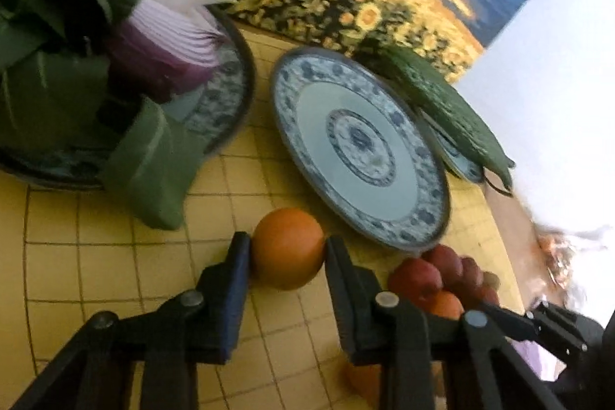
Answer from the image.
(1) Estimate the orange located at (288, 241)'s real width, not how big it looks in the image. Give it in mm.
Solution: ~28 mm.
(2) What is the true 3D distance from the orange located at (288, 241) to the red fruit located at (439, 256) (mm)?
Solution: ~118 mm.
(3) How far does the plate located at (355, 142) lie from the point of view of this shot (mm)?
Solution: ~215 mm.
